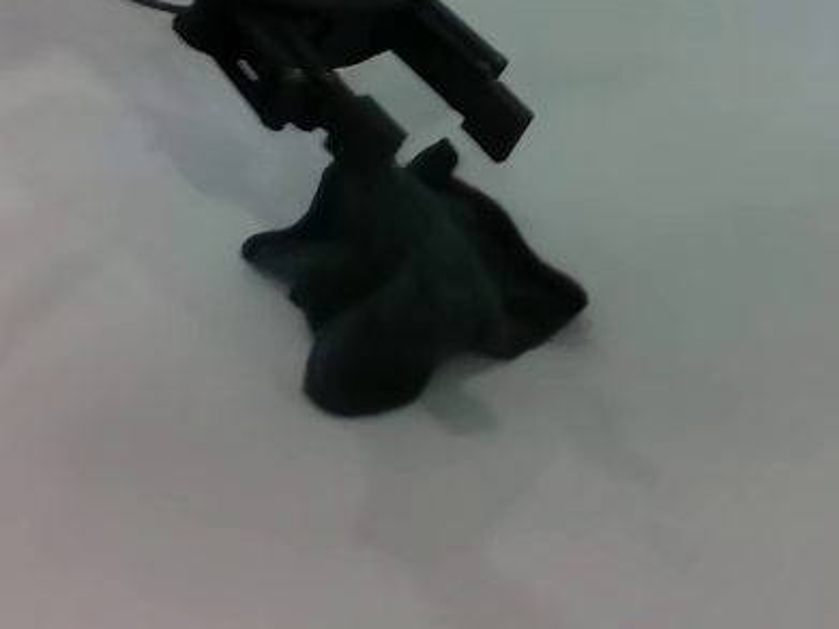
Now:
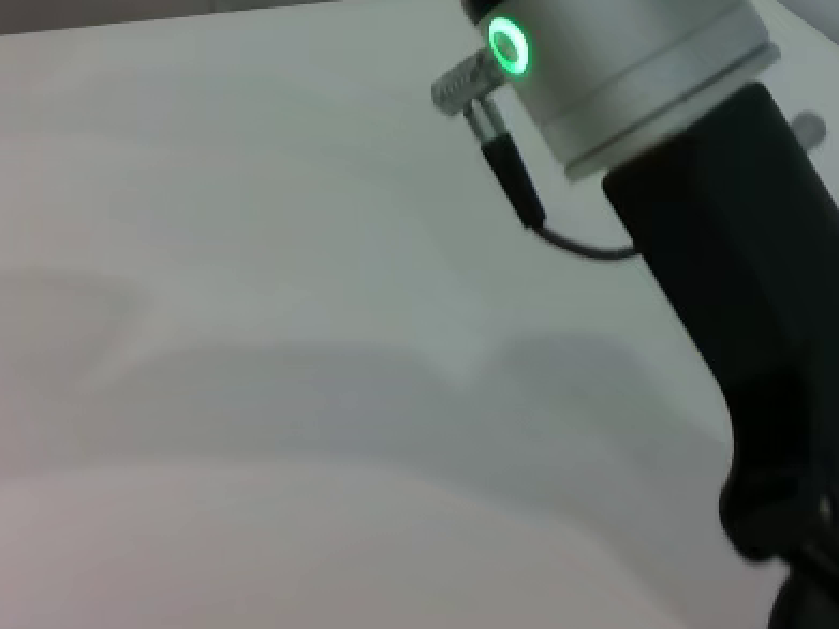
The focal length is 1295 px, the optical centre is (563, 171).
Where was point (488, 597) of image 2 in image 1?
[563, 417]
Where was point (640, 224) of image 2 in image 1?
moved
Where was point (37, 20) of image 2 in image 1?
out of view
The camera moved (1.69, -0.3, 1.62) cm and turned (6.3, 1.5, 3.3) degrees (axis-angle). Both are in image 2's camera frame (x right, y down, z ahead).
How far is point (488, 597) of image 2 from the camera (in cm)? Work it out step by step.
Match in image 1: (563, 417)
Lens distortion: small
Without the rotation = (563, 417) rotated by (-6.3, -1.5, -3.3) degrees = (547, 569)
Shift in x = 547 - 488 = 59 px
Pixels from centre = 547 - 563 = -16 px
Depth = (focal length * move right - pixels from centre * move ahead) / shift = (1295 * 1.69 - (-16) * 1.62) / 59 = (2188.55 - (-25.92)) / 59 = 2214.47 / 59 = 37.5 cm
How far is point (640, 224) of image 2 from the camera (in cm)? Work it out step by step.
Match in image 1: it moved, so can't triangulate
Depth: about 29.9 cm
